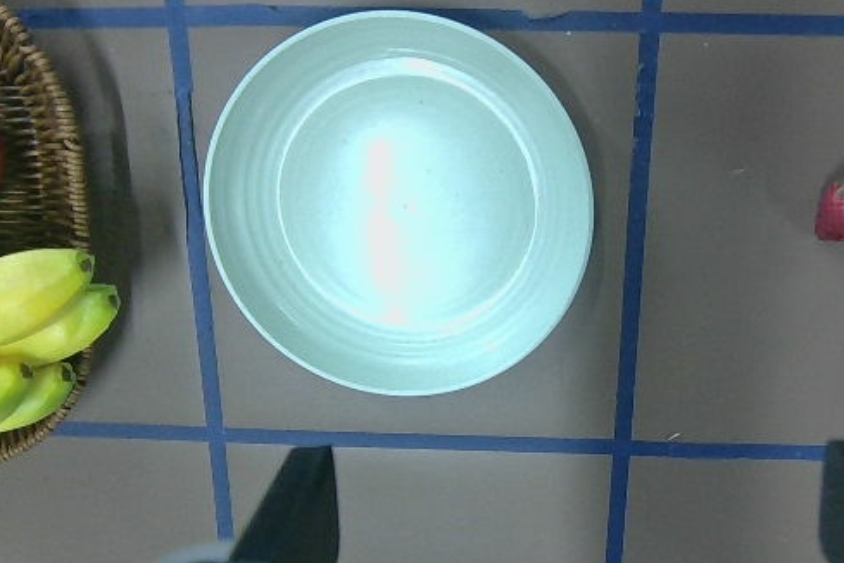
the pale mint plate width, estimated: 20 centimeters.
the pale mint plate depth from viewpoint: 42 centimeters.
